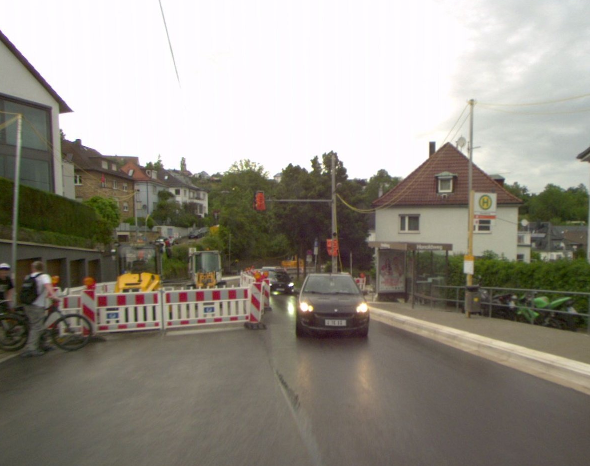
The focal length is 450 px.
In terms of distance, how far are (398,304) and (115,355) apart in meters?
12.8

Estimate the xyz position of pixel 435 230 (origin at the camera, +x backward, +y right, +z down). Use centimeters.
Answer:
(-3227, 1054, -18)

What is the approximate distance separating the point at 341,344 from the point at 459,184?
26168 millimetres

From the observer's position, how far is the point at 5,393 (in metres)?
7.05

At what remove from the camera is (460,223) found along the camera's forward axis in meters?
31.6

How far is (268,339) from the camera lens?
1057 centimetres

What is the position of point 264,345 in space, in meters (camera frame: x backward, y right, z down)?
(-9.79, -0.57, 2.43)

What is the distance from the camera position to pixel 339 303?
398 inches

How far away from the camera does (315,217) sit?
3080cm

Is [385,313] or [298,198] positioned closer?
[385,313]

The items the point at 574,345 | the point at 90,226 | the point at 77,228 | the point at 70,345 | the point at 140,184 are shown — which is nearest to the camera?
the point at 574,345

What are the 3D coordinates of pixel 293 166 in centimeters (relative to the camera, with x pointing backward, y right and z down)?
(-3292, 26, -461)

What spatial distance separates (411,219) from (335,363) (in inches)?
1073

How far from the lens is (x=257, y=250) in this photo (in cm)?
7945

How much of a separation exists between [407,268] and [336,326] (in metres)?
11.0

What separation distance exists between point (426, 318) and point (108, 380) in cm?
888

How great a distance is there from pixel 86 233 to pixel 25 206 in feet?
23.2

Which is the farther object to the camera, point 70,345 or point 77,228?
point 77,228

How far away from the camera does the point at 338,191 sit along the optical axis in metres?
31.3

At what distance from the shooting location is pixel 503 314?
12.1 meters

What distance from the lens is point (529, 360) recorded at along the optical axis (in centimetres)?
679

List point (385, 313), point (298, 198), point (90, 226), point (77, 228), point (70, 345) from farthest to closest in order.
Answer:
point (298, 198), point (90, 226), point (77, 228), point (385, 313), point (70, 345)

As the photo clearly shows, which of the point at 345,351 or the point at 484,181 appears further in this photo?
the point at 484,181
